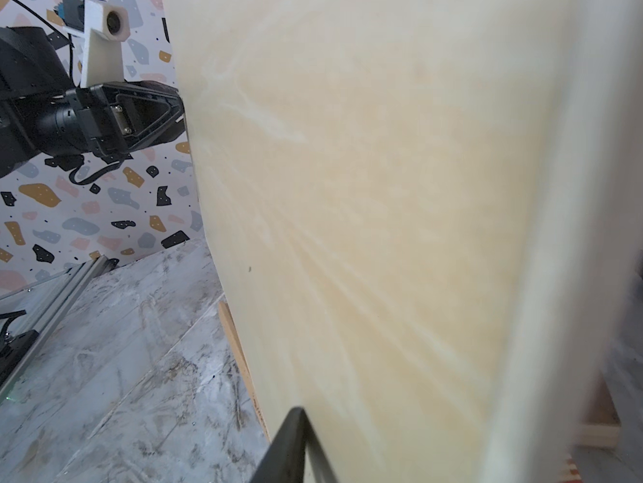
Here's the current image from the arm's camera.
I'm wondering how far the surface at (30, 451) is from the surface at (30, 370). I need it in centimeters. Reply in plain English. Close to 16cm.
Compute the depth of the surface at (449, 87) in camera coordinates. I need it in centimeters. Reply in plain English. Approximately 4cm.
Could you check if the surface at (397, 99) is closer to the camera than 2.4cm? no
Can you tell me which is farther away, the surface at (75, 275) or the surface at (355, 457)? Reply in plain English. It's the surface at (75, 275).
